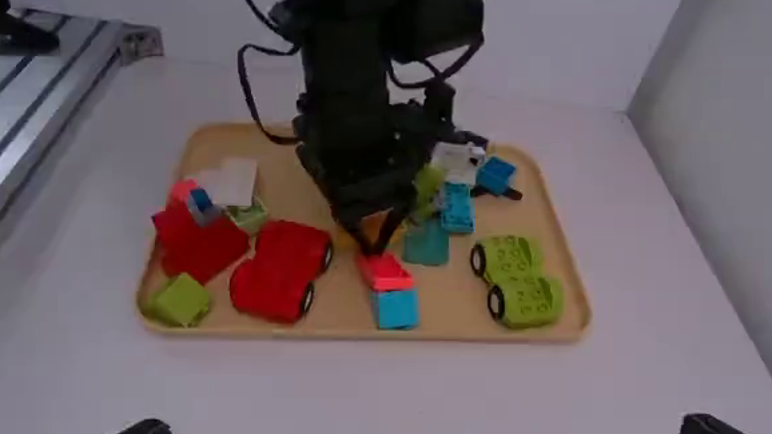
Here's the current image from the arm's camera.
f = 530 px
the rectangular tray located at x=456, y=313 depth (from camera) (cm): 45.2
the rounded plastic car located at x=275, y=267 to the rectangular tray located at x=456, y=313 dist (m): 0.155
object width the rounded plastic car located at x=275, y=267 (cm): 5.6
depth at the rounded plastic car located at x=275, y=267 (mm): 420
